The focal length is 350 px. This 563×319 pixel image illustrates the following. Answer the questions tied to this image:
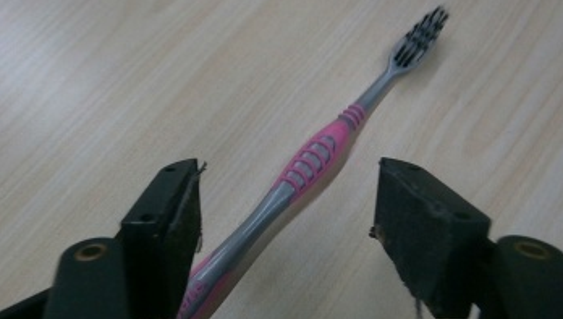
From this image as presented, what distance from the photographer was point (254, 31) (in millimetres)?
181

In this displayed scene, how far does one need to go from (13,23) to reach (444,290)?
10.66 inches

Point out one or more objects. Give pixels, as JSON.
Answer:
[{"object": "toothbrush", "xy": [316, 159]}]

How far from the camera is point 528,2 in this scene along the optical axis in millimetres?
166

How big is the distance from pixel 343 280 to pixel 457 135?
0.239ft

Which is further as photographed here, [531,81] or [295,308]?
[531,81]

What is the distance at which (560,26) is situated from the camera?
0.519 ft

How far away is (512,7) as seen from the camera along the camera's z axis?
0.546 ft

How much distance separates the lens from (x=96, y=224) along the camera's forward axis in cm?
14.5

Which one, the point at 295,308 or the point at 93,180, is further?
the point at 93,180

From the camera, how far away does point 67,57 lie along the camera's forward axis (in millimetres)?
191

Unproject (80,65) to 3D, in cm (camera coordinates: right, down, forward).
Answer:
(-11.1, -5.2, 18.7)

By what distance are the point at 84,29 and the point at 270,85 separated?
0.123m

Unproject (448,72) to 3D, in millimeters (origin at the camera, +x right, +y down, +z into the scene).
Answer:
(72, -38, 155)

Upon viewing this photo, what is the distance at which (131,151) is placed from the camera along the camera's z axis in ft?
0.521

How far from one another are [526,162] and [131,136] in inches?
6.46

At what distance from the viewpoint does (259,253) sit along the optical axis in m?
0.131

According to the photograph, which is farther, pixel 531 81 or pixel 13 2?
pixel 13 2
